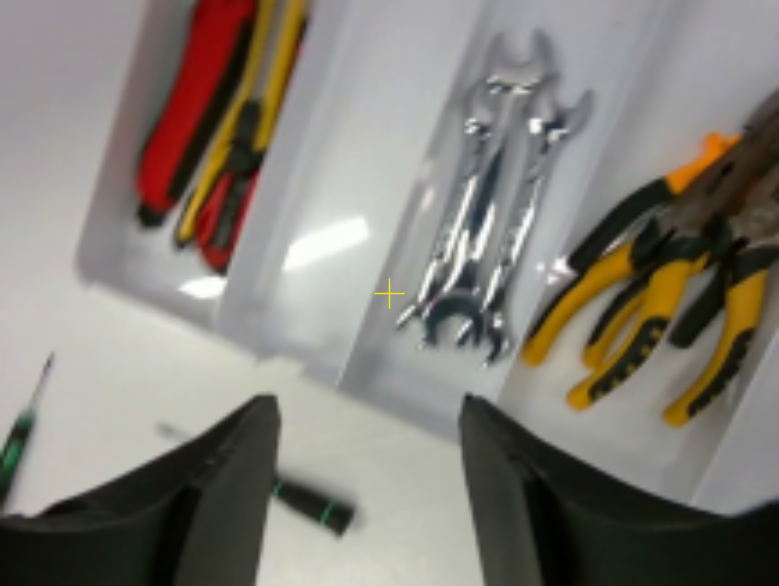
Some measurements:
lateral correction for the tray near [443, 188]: right
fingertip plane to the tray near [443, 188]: 17.8 cm
